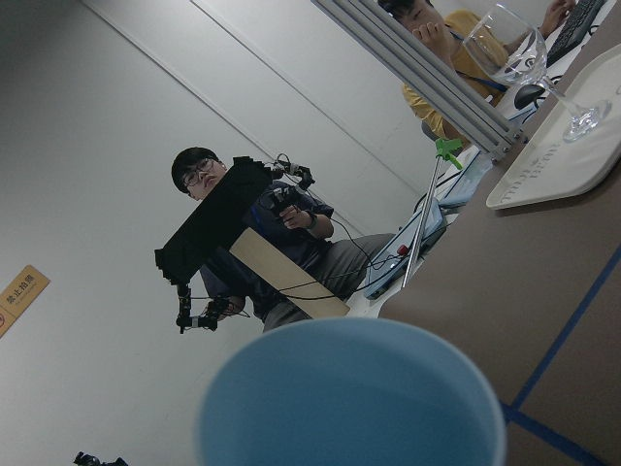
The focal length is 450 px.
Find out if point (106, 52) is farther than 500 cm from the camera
No.
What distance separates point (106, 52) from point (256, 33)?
About 86 cm.
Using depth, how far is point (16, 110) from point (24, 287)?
About 97 cm.
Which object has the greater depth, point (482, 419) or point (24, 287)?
Point (24, 287).
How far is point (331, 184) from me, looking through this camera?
About 271 cm.
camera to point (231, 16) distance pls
About 267 cm.
